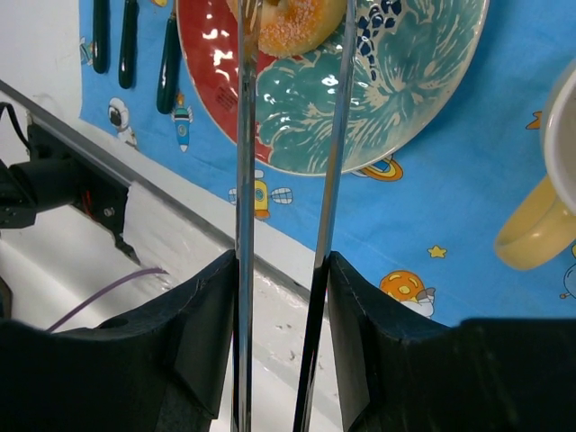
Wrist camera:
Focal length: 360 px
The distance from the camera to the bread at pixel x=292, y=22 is 20.9 centimetres.
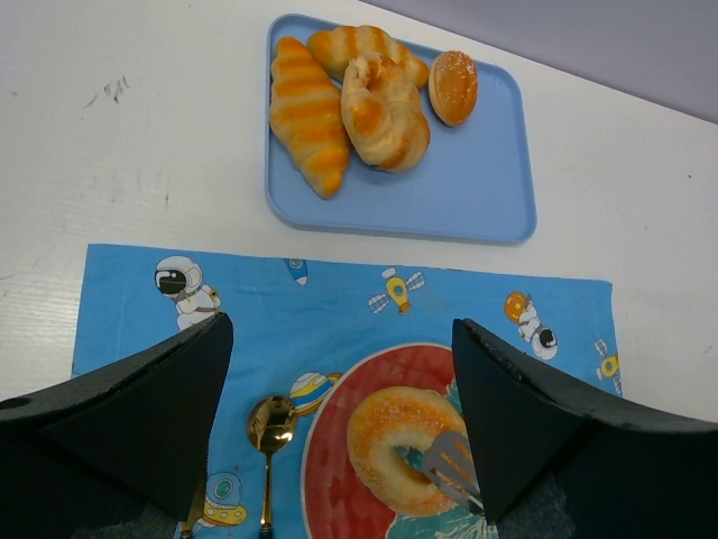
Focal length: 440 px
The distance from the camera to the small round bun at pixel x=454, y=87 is 45.7 centimetres.
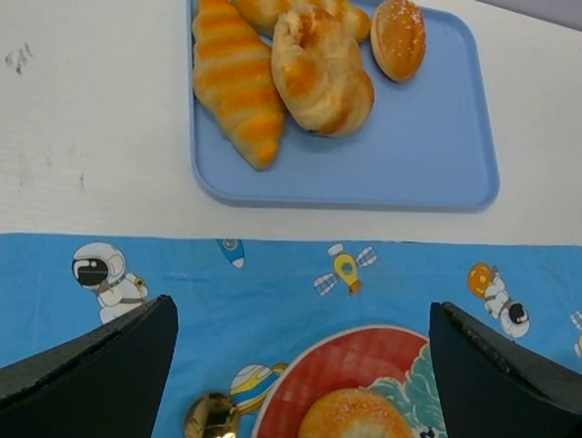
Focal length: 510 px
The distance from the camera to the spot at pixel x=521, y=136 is 55.0 centimetres.
